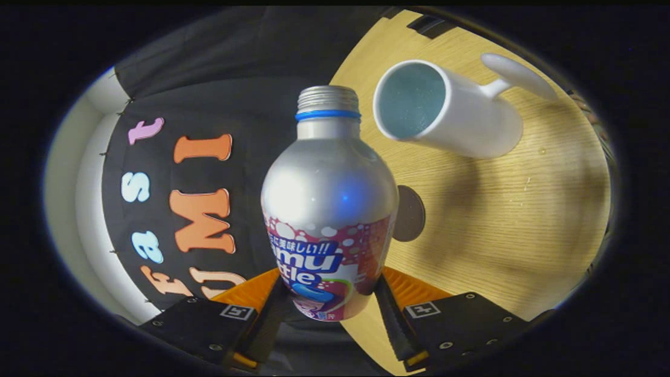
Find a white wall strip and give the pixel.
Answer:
[70, 185]

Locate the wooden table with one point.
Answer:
(507,216)

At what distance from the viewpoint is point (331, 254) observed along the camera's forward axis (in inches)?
3.30

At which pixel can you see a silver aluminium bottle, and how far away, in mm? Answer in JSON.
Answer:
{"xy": [329, 196], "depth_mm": 77}

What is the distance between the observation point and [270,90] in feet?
2.058

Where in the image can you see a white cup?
[445,109]

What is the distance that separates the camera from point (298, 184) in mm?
78

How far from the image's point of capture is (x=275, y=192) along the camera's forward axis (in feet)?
0.270

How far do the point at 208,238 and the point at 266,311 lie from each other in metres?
0.665

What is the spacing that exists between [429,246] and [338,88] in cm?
19.0

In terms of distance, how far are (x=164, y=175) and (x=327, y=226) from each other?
754 mm

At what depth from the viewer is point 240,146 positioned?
0.616 metres

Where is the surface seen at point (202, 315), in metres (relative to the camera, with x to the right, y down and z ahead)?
(-0.060, 0.066, 0.057)

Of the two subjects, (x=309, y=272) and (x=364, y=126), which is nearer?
(x=309, y=272)

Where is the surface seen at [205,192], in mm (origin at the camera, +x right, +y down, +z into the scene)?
(-442, 11, 579)

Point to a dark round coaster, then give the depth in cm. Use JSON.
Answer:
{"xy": [410, 214], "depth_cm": 21.1}

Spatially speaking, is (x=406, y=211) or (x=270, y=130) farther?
(x=270, y=130)

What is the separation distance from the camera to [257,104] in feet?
2.040

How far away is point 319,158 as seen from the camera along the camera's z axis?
0.270ft

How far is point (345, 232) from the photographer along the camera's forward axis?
80 mm

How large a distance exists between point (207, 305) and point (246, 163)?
0.633m

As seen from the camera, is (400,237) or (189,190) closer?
(400,237)
